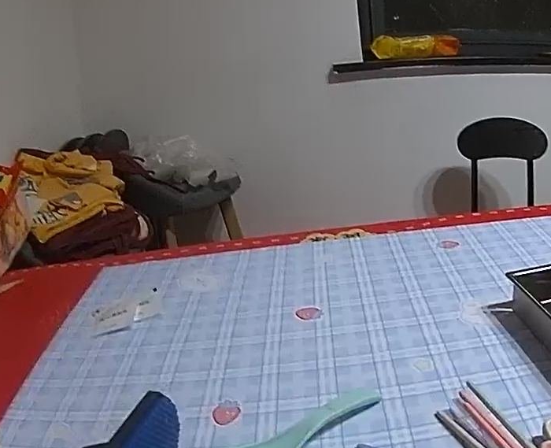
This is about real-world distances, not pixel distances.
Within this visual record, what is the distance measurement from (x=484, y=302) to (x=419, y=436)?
199 mm

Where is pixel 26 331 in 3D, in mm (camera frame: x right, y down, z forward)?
(-330, 129, 562)

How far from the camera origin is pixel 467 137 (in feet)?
3.957

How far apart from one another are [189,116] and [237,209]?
0.309 meters

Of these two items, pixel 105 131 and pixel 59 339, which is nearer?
pixel 59 339

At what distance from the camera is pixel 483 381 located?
0.357 meters

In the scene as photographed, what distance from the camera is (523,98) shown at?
1.305 m

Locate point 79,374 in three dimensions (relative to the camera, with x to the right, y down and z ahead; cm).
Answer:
(-21.0, 14.9, 46.2)

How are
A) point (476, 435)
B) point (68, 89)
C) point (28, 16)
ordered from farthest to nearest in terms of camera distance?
1. point (68, 89)
2. point (28, 16)
3. point (476, 435)

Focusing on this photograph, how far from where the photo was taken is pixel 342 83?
4.366ft

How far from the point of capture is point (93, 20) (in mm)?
1288

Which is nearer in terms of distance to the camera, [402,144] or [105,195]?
[105,195]

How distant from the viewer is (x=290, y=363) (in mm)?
431

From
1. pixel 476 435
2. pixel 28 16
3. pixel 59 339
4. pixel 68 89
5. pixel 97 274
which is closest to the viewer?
pixel 476 435

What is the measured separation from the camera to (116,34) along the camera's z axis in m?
1.303

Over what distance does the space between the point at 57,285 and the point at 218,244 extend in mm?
259

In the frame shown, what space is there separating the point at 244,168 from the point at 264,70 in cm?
28.7

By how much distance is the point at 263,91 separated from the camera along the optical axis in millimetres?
1349

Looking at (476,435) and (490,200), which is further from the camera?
(490,200)

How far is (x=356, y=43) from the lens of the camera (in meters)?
1.292

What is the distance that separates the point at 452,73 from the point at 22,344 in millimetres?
1263

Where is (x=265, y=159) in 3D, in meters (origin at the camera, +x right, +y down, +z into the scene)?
(-0.031, -0.187, 1.408)

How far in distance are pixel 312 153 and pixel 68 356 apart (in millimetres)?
1025
